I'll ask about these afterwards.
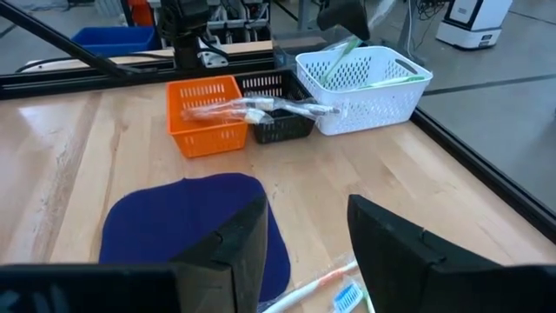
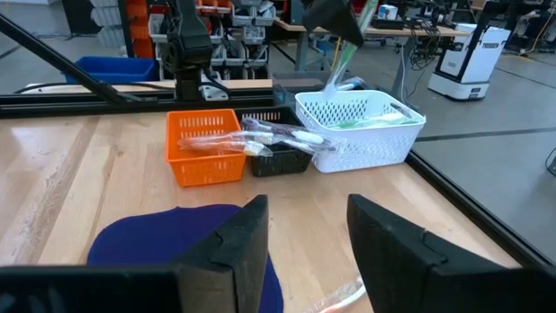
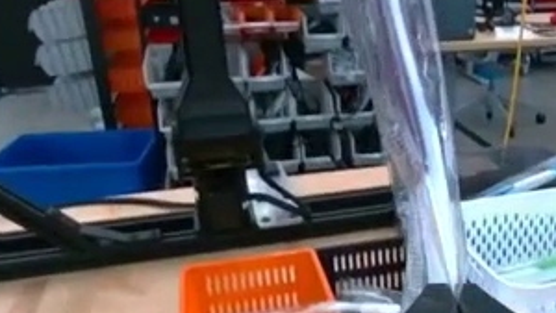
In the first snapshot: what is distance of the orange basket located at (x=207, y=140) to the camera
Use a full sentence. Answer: From where the picture was taken, the orange basket located at (x=207, y=140) is about 390 mm away.
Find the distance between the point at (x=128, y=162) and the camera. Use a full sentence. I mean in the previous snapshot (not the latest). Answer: Measured from the camera, the point at (x=128, y=162) is 455 mm away.
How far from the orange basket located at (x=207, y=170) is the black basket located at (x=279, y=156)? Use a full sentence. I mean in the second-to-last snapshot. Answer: distance from the black basket located at (x=279, y=156) to the orange basket located at (x=207, y=170) is roughly 105 mm
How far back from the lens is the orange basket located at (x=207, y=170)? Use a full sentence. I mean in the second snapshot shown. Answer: Seen from the camera, the orange basket located at (x=207, y=170) lies at a depth of 404 mm.
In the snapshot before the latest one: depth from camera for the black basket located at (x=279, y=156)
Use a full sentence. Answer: The camera sees the black basket located at (x=279, y=156) at a depth of 428 mm.
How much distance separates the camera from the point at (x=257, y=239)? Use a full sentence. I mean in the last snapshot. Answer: The z-distance from the camera to the point at (x=257, y=239) is 649 mm.
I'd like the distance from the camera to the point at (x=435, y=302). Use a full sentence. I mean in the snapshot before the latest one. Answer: The distance from the camera to the point at (x=435, y=302) is 55 mm.
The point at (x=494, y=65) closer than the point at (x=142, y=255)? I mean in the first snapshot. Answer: Nope
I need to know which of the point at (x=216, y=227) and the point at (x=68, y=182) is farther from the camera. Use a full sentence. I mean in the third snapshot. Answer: For the point at (x=216, y=227) versus the point at (x=68, y=182), the deeper object is the point at (x=68, y=182).
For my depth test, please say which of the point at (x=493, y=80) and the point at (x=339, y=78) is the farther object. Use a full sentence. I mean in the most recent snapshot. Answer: For the point at (x=493, y=80) versus the point at (x=339, y=78), the deeper object is the point at (x=493, y=80).
